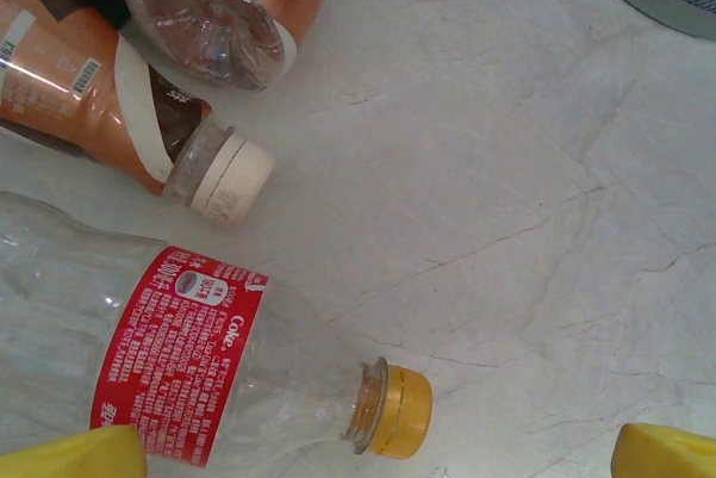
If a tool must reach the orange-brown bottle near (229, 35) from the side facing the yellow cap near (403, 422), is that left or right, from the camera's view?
Right.
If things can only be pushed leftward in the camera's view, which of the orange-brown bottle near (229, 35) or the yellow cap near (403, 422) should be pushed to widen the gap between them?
The orange-brown bottle.
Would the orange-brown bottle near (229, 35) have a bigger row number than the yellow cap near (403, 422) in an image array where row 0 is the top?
No.
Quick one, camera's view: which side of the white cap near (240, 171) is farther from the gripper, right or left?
Left.
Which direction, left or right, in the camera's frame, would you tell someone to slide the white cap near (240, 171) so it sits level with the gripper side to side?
Right.
